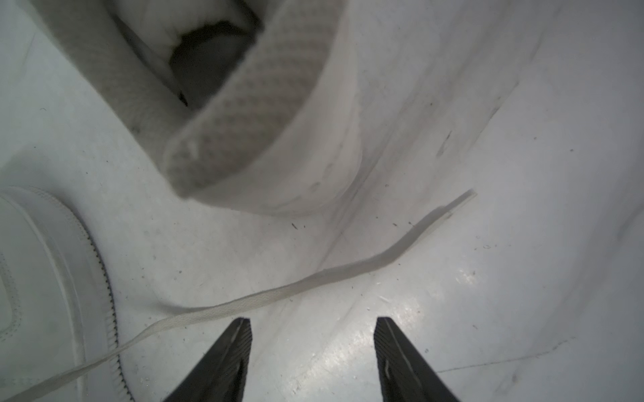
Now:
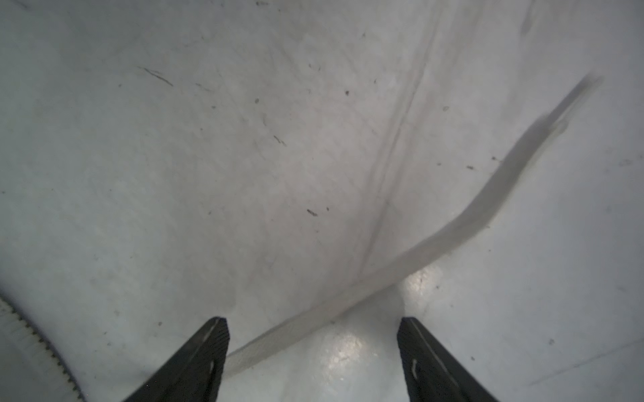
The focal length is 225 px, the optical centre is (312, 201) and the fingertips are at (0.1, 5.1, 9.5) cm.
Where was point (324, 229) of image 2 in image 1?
[299, 238]
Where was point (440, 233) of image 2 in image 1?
[369, 260]
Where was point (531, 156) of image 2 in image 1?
[431, 228]
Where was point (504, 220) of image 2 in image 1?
[408, 262]
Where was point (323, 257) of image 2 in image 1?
[295, 256]
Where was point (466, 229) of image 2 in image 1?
[383, 262]
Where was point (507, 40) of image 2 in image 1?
[428, 157]
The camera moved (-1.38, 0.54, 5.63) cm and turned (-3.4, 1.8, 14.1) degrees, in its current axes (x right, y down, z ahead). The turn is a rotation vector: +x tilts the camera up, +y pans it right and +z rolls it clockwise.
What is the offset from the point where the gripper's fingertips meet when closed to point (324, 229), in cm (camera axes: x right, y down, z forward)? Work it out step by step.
In image 1: (299, 238)
Lens distortion: small, but non-square pixels can throw off triangulation
Depth ≈ 9.8 cm
Right of the camera = (x − centre x) × depth / focal length = (324 − 312) × 9.8 / 225 = 0.5 cm
Down from the camera = (y − centre y) × depth / focal length = (229 − 201) × 9.8 / 225 = 1.2 cm
Offset = (right, down, depth) − fingertips = (0.5, 1.2, 9.8) − (0.1, 5.1, 9.5) = (0.4, -3.9, 0.3) cm
If I closed now, would that point be between the fingertips? no
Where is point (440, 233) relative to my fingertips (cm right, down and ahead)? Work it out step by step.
In image 1: (369, 260)
Lens distortion: small
Without the rotation = (369, 260) rotated by (3.4, -1.8, -14.1) degrees = (372, 231)
Shift in x = 372 − 440 = -68 px
Pixels from centre = 372 − 312 = 60 px
Depth = (focal length × move right − pixels from centre × move ahead) / shift = (225 × (-1.38) − 60 × 5.63) / (-68) = (-310.5 − 337.8) / (-68) = -648.3 / (-68) = 9.5 cm
Right of the camera = (x − centre x) × depth / focal length = (440 − 312) × 9.5 / 225 = 5.4 cm
Down from the camera = (y − centre y) × depth / focal length = (233 − 201) × 9.5 / 225 = 1.4 cm
Offset = (right, down, depth) − fingertips = (5.4, 1.4, 9.5) − (0.1, 5.1, 9.5) = (5.3, -3.7, 0.0) cm
If I closed now, would that point be between the fingertips? no
